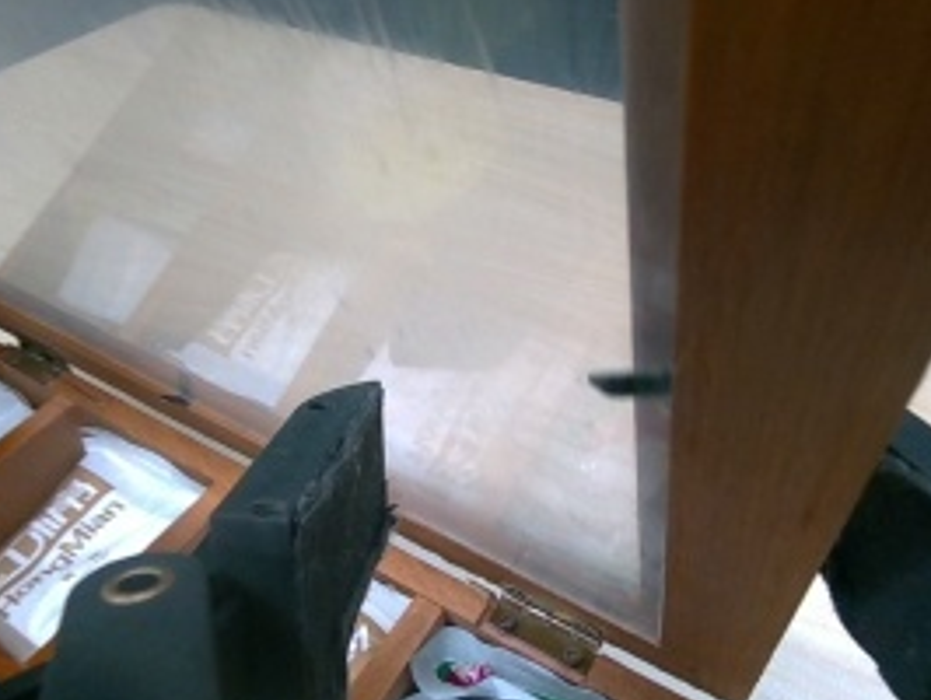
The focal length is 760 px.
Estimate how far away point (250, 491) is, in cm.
7.3
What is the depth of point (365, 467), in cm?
8.6
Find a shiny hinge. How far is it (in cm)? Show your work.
Position in the image: (558, 635)
Opposite edges: (491, 603), (591, 653)
Span in the image = √((591 − 491)² + (653 − 603)²) = 112 px
Real span ≈ 2.4 cm
Depth = focal length × real span ÷ span in the image = 760 × 2.4 ÷ 112 = 16.3 cm
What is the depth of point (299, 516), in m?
0.069
